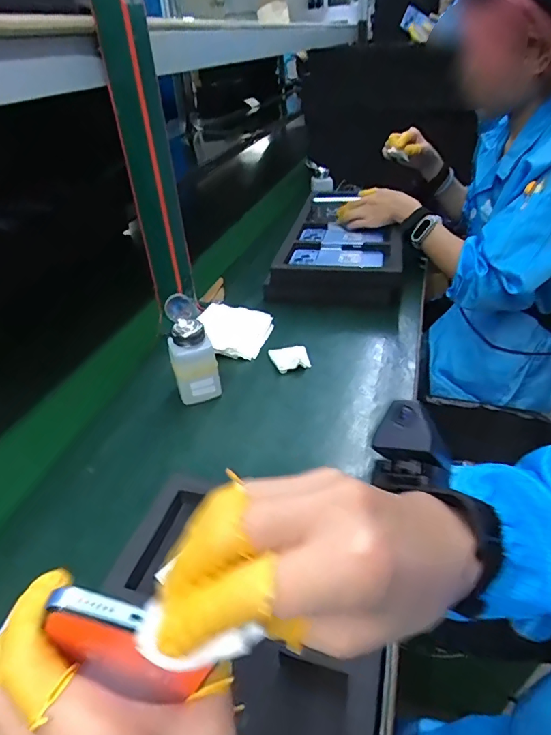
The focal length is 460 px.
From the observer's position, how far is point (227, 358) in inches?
26.20

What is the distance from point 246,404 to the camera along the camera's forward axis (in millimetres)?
590

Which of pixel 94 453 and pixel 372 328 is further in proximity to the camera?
pixel 372 328

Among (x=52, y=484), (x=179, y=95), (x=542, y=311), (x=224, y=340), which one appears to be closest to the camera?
(x=52, y=484)

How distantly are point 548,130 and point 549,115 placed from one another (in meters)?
0.034

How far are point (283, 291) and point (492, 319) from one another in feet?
1.223

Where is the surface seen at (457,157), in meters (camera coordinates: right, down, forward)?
(0.400, -0.462, 1.022)

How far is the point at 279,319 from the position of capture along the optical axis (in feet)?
2.445

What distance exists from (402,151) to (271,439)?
656 millimetres

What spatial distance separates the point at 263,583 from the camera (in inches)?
6.69

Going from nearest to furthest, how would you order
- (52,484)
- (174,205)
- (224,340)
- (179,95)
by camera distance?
(52,484)
(174,205)
(224,340)
(179,95)

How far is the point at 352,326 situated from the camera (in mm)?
744

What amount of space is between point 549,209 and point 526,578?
1.967 ft

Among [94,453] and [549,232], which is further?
[549,232]

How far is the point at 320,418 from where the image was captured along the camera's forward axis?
565 millimetres

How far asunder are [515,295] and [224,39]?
2.385 feet

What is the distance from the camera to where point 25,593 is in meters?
0.207

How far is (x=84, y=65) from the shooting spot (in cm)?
51.6

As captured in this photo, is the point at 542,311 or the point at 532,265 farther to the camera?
the point at 542,311

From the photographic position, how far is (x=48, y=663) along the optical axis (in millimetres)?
187

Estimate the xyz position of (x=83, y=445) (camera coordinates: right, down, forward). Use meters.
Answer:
(-0.230, 0.094, 0.557)

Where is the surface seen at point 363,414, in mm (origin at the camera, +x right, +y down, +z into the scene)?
(108, 58, 565)
